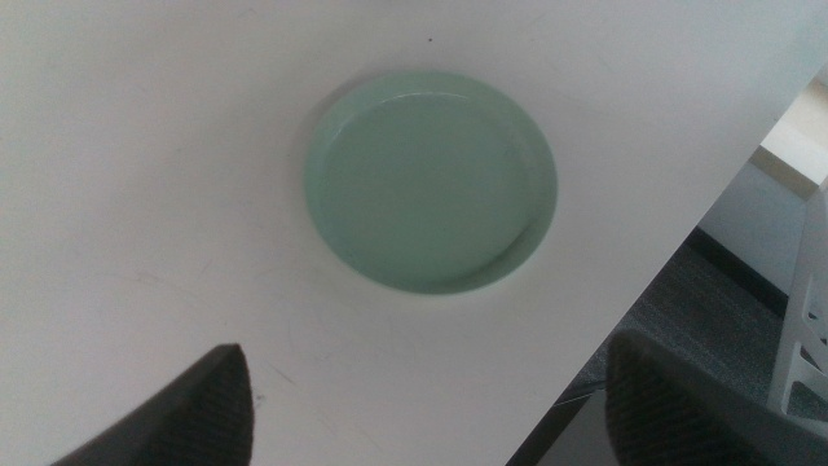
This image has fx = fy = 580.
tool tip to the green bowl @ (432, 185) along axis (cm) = 32.3
